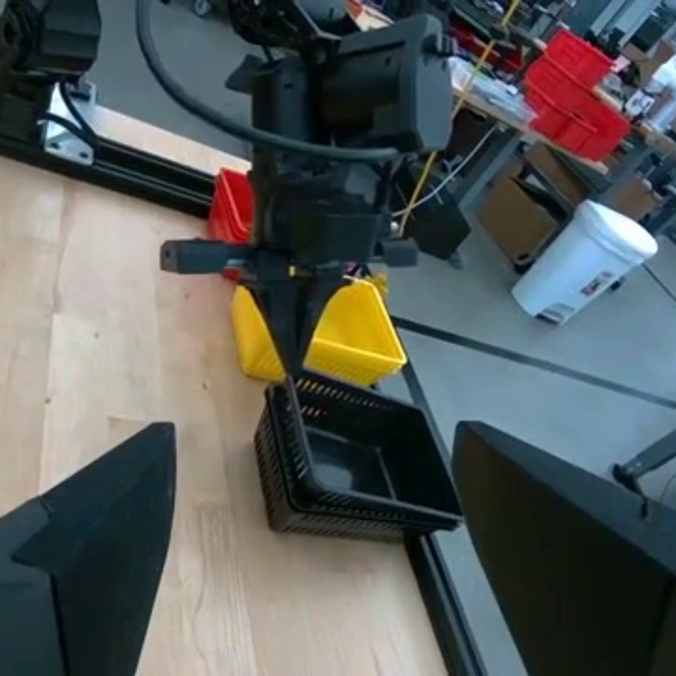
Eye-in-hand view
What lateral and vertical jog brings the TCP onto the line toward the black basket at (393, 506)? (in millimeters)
86 millimeters to the right, 208 millimeters down
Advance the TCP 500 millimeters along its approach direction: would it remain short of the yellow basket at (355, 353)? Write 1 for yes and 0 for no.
0
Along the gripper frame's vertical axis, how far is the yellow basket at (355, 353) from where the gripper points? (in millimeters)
144 millimeters down
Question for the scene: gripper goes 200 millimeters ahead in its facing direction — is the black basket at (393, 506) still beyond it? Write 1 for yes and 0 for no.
1
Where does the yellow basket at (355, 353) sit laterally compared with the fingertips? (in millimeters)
75 millimeters to the right
